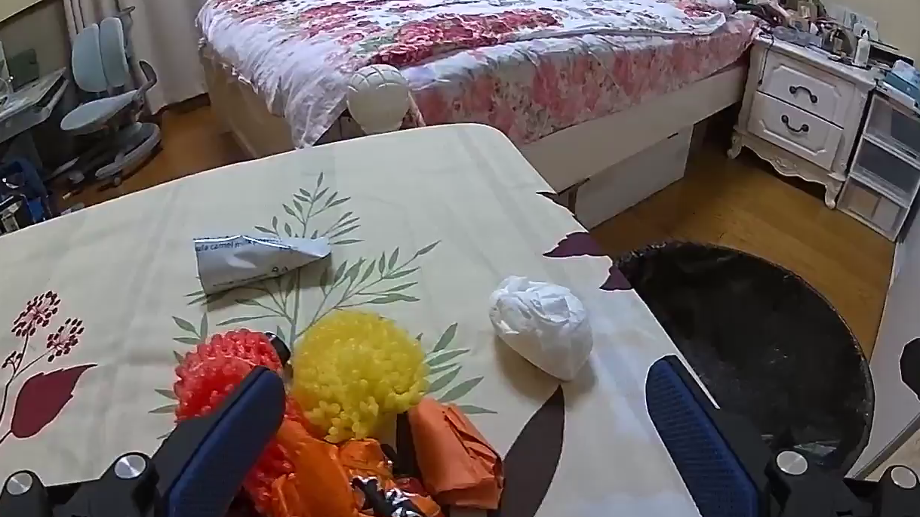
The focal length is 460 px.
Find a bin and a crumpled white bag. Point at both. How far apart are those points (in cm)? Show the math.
Bin: pixel (744, 327), depth ~ 38.9 cm
Crumpled white bag: pixel (541, 327), depth ~ 21.0 cm
Offset in the image plane ~ 24.6 cm
Depth offset = 38.9 - 21.0 = 17.9 cm
Straight-line distance = sqrt(offset in the image plane**2 + depth offset**2) = sqrt(24.6**2 + 17.9**2) = 30.4 cm
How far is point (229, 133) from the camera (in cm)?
211.9
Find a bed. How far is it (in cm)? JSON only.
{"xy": [472, 32], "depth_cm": 81.8}
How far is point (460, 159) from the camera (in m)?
0.413
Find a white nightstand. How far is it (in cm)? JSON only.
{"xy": [805, 101], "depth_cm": 135.2}
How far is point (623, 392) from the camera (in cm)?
21.9
